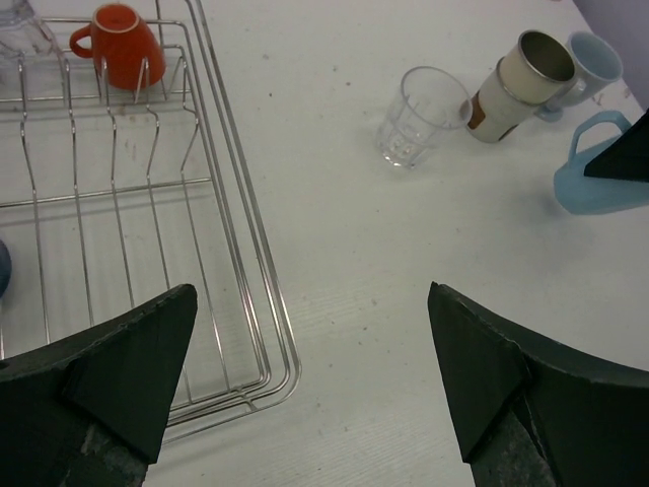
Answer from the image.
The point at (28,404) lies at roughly 7.0 cm from the camera.
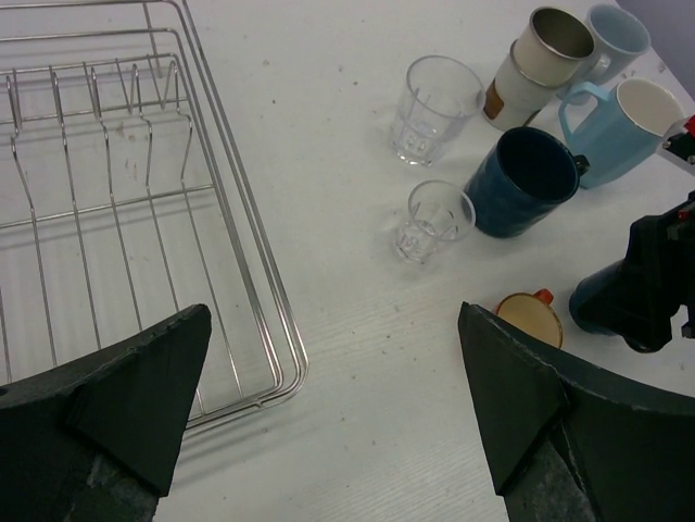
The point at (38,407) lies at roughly 7.4 cm from the camera.
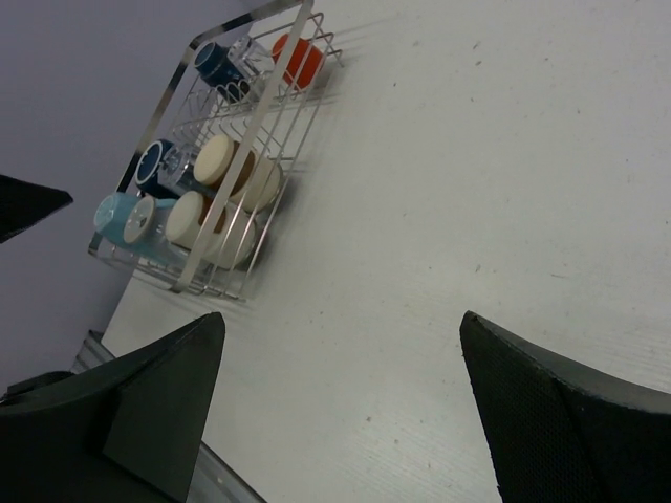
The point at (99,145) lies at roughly 72.0 cm from the camera.
